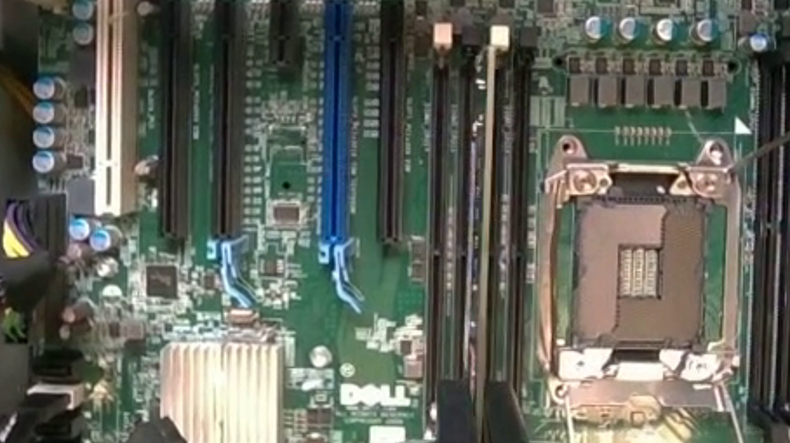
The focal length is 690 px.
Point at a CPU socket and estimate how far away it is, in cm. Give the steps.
Location: (637, 268)
Opposite edges: (635, 421), (640, 164)
Size in pixels = sqrt((640 - 635)^2 + (421 - 164)^2) = 257 px
True size ≈ 10.0 cm
Distance from the camera = focal length * true size / size in pixels = 690 * 10.0 / 257 = 26.8 cm
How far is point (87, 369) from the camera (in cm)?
26.3
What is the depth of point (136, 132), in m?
0.259
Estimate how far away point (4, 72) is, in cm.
24.6
